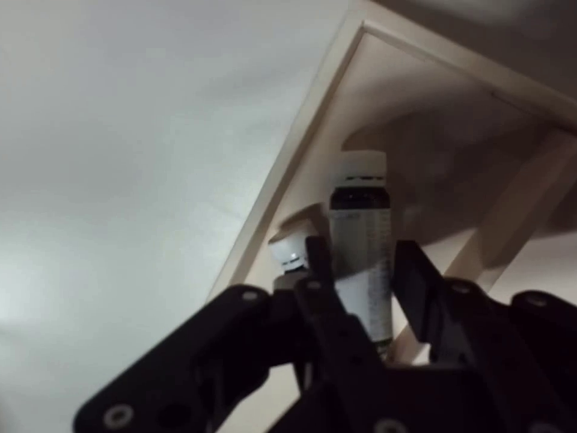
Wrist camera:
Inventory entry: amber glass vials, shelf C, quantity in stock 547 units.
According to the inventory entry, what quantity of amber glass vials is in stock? The quantity in stock is 547 units.
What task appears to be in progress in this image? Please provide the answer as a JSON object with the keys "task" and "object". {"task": "grasping or placing", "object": "bottle with a white cap"}
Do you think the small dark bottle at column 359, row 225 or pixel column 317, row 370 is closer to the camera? Pixel column 317, row 370
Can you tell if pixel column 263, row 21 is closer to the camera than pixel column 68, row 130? Yes
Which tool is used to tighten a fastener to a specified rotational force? A torque wrench
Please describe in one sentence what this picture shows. A dark robotic gripper is positioned over two white-capped bottles with pale labels, which lie in a light-coloured compartment beside a plain pale surface.
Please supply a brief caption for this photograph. Gripper Reaching for Labelled Bottles
